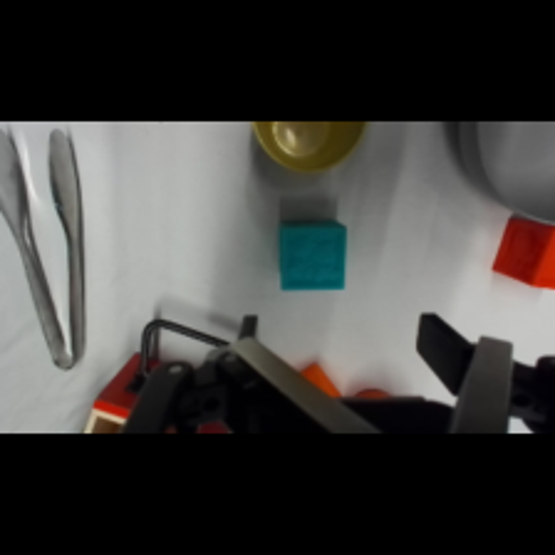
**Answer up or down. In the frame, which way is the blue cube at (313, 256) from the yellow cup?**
Down

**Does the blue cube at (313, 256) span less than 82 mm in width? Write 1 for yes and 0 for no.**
1

